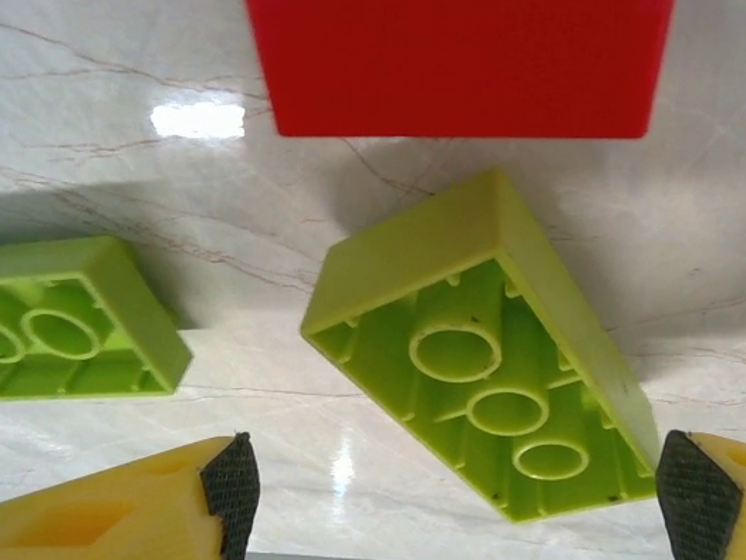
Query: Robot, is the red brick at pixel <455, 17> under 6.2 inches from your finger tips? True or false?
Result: True
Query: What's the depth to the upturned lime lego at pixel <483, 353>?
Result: 3.2 inches
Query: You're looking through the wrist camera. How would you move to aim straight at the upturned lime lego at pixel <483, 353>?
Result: Right by 0.1 inches, then up by 1.0 inches
